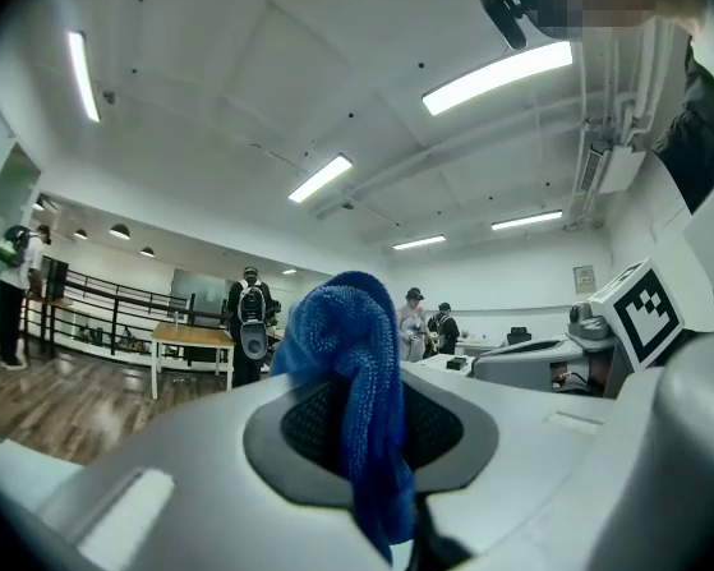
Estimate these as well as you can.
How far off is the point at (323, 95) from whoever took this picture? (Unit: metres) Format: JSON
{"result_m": 1.66}
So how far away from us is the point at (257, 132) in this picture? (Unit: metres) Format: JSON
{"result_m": 2.18}
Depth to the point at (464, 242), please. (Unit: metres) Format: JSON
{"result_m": 4.22}
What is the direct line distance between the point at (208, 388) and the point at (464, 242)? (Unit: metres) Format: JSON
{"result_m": 5.63}
